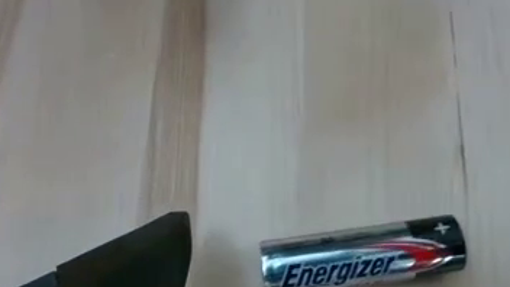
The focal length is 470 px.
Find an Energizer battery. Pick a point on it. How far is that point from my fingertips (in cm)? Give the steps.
Where the fingertips would meet: pixel (359, 237), depth ≈ 11.0 cm
Energizer battery: pixel (364, 270), depth ≈ 11.3 cm
Forward = object depth - fingertip depth = 11.3 - 11.0 = 0.3 cm
Right of the fingertips ≈ 0.2 cm
Down from the fingertips ≈ 0.9 cm
Straight-line distance = √(forward² + right² + down²) = √(0.3² + 0.2² + 0.9²) = 1.0 cm
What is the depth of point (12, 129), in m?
0.131
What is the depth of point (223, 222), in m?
0.126
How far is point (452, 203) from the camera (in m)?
0.131
